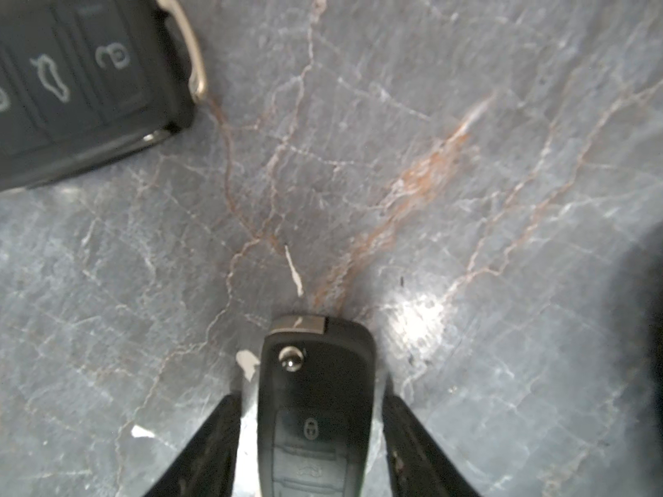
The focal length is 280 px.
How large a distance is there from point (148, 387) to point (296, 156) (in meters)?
0.086

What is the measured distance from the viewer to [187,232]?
0.262 feet

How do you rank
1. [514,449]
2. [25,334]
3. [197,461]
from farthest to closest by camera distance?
[514,449]
[25,334]
[197,461]

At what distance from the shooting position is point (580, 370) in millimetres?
98

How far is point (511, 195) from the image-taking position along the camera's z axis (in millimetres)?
83

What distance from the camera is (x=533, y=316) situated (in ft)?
0.303

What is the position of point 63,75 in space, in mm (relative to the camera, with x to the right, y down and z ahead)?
(-59, -35, 57)

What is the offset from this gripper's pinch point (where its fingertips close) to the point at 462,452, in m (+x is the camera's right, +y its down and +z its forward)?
(0.052, 0.018, 0.008)

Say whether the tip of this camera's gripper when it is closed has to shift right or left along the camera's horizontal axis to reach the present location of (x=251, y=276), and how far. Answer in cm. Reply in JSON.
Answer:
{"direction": "left", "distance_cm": 1.9}

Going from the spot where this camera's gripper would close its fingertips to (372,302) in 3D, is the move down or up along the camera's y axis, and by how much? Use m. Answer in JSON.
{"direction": "up", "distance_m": 0.035}

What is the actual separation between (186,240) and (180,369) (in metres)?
0.041

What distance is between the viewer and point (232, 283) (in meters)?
0.084

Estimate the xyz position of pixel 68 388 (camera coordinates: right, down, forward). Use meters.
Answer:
(-0.089, 0.044, 0.089)

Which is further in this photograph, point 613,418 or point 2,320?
point 613,418

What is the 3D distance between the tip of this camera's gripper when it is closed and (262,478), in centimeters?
2.4

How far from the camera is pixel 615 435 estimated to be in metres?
0.104

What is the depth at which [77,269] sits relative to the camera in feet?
0.263

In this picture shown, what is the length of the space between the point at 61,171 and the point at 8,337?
63 millimetres

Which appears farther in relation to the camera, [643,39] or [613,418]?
[613,418]

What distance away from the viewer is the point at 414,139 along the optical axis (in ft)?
0.256

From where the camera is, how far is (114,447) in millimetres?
95

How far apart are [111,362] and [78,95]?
2.96 inches

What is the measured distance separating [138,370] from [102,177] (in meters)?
0.058

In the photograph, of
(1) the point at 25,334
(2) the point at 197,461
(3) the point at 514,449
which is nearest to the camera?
(2) the point at 197,461

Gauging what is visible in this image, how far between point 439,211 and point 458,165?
13 millimetres

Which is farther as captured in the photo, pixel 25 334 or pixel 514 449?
pixel 514 449

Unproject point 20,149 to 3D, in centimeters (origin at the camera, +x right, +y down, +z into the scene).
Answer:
(-7.2, -2.1, 6.0)
